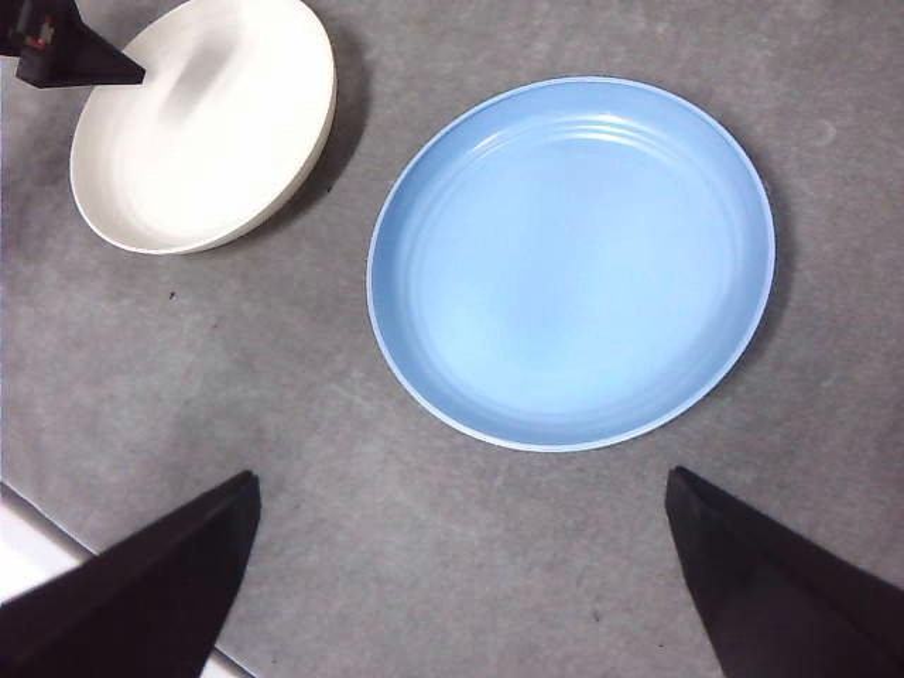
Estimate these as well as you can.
(1) Is a rightward sweep from the image centre the one that risks meeting the white plate near column 187, row 156?
Solution: no
(2) Would tapping the white plate near column 187, row 156 from the left move it closer to the middle of the image?
Solution: yes
